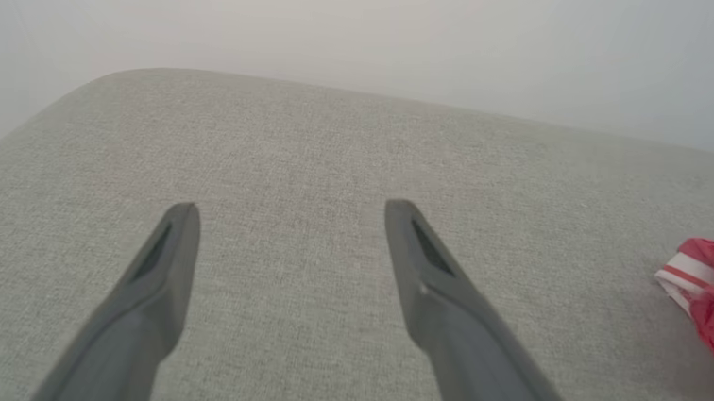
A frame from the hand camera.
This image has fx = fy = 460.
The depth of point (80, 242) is 26 cm.
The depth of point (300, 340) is 23 cm.
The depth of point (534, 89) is 63 cm.
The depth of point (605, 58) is 60 cm.
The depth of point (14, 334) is 21 cm.
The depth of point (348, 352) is 23 cm.
